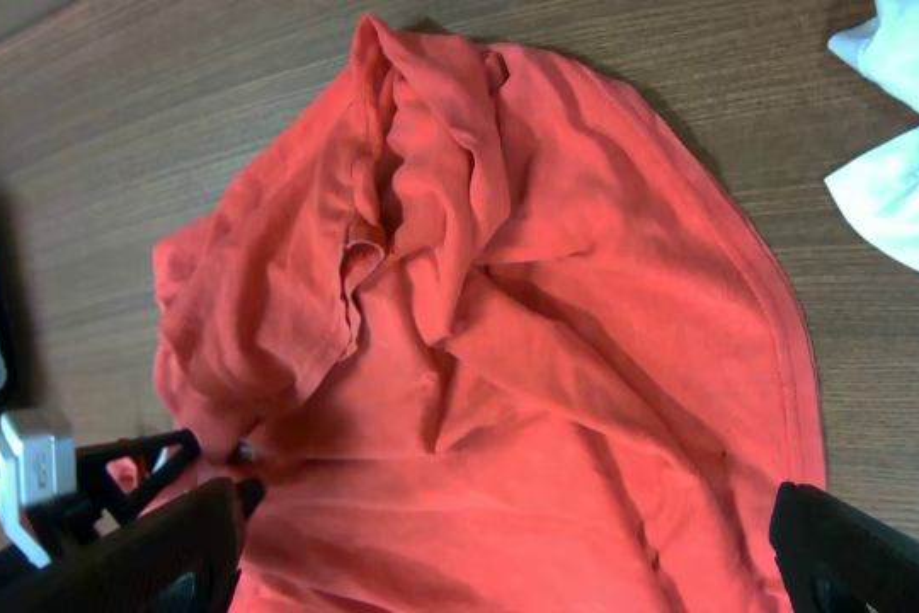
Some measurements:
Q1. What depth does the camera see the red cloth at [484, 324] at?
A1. 291 mm

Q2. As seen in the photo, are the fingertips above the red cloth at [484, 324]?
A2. no

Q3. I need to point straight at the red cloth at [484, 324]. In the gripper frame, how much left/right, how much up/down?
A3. 20 mm left, 59 mm down

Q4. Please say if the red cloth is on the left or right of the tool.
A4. left

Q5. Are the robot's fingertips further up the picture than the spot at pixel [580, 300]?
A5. no

